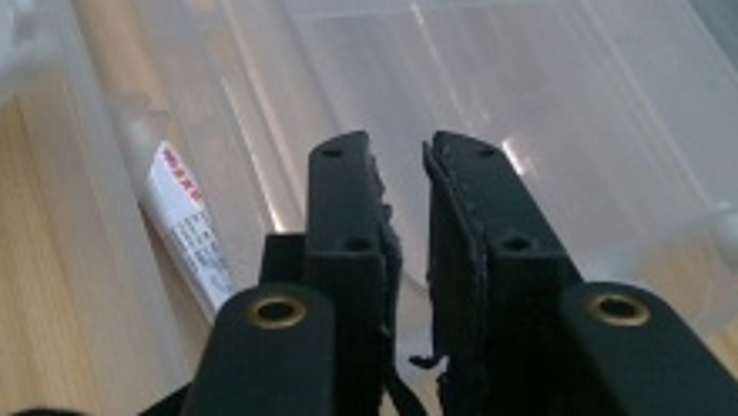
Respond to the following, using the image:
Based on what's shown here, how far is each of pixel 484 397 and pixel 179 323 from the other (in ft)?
0.603

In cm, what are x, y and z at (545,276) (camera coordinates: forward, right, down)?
(8.2, 1.9, 0.7)

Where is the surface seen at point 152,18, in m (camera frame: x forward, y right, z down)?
(0.301, -0.092, -0.081)

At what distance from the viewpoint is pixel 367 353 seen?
83 millimetres

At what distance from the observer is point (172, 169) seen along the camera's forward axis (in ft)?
0.815

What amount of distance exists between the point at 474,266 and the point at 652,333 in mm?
20

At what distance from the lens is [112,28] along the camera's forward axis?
291 mm

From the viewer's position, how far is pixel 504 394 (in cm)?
8.5

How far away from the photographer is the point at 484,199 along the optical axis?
0.093 m

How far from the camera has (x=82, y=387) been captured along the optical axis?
0.229 metres

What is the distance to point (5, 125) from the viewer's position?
9.99 inches

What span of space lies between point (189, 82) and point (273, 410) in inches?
9.93

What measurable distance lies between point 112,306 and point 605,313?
0.200 metres

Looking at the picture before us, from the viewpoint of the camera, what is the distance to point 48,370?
0.742 ft

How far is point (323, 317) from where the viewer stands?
0.073 m

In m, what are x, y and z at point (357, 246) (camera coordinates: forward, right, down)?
(0.086, -0.001, 0.004)
